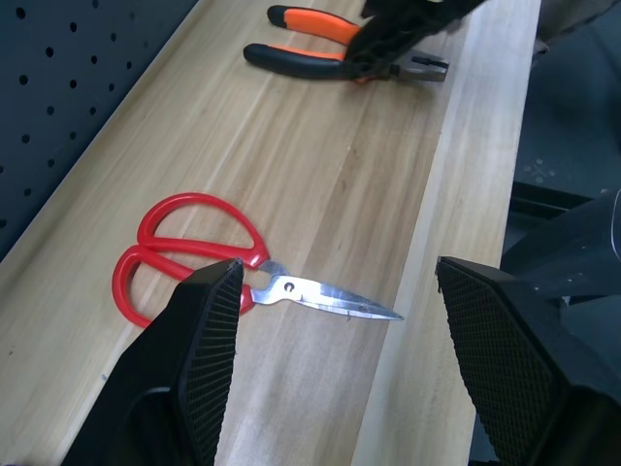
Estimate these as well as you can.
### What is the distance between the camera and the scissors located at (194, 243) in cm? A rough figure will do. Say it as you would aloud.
Twenty-three centimetres.

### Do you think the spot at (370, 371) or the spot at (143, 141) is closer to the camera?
The spot at (370, 371).

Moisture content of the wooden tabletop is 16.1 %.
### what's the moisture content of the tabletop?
The tabletop's moisture content is 16.1 %.

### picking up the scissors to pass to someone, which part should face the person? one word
Handles

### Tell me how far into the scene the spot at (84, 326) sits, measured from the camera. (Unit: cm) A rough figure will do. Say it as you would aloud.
Twenty-two centimetres.

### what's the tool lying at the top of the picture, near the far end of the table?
It's a pair of pliers with orange and black handles.

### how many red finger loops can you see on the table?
Two loops

